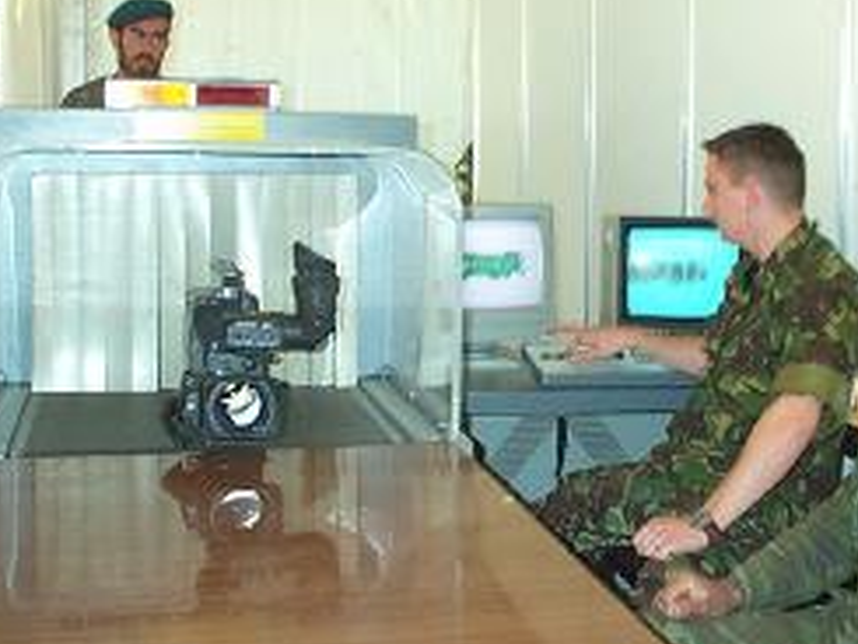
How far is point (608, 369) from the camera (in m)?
3.098
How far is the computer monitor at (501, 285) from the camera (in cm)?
354.7
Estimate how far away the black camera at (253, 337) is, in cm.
207.4
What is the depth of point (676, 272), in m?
3.434
